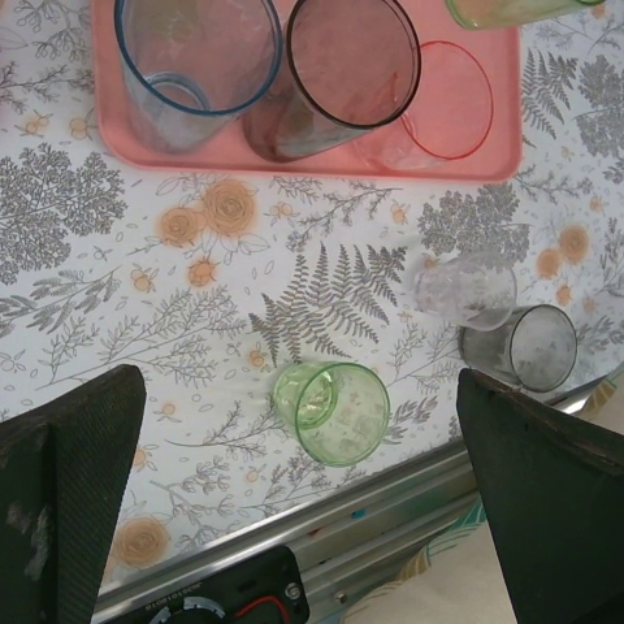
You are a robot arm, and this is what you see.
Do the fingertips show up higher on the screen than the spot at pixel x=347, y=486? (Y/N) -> Y.
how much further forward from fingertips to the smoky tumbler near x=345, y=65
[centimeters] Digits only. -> 24.9
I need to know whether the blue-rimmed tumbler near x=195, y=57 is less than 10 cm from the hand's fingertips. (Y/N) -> N.
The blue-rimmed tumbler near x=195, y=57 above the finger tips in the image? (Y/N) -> Y.
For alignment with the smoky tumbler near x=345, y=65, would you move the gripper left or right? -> right
